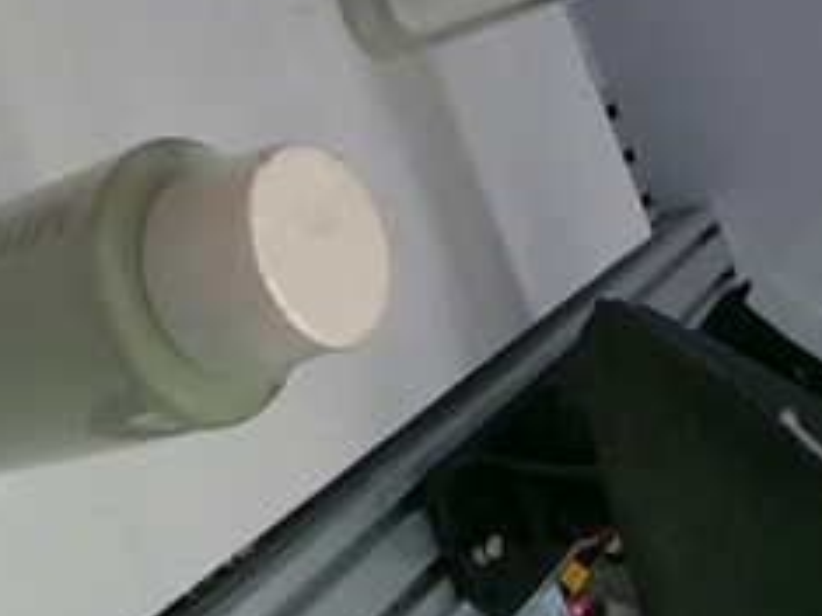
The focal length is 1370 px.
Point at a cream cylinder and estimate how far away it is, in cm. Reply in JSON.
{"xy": [145, 299], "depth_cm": 29.8}
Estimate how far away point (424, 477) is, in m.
0.57
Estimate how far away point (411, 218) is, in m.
0.62
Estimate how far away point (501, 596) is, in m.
0.57
